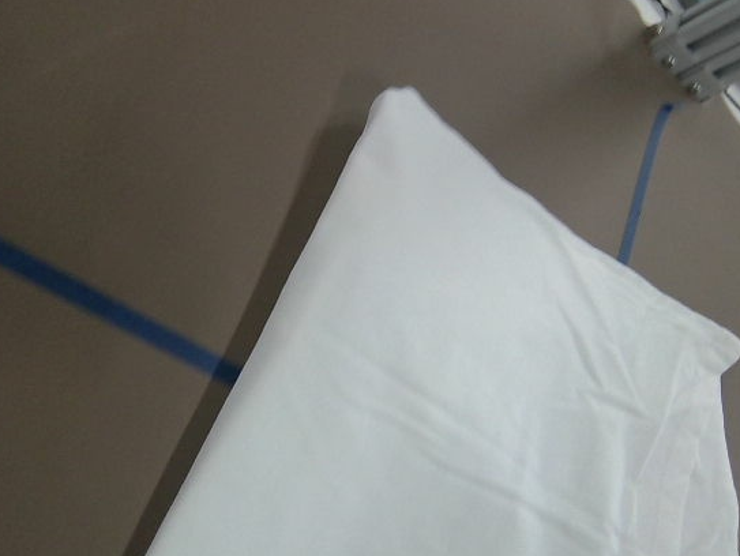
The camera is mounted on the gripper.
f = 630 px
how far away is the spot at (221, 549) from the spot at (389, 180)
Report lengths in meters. Somewhere around 0.196 meters.
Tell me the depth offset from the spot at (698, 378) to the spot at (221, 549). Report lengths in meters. Roughly -0.183 meters.
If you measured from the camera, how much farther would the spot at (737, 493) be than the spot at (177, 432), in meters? Something like 0.175 meters.
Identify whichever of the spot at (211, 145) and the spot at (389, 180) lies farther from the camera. The spot at (389, 180), it's more distant.
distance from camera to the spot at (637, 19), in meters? Approximately 0.490 meters.
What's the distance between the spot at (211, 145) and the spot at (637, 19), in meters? About 0.365 meters.
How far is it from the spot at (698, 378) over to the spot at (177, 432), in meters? Just about 0.352 meters.
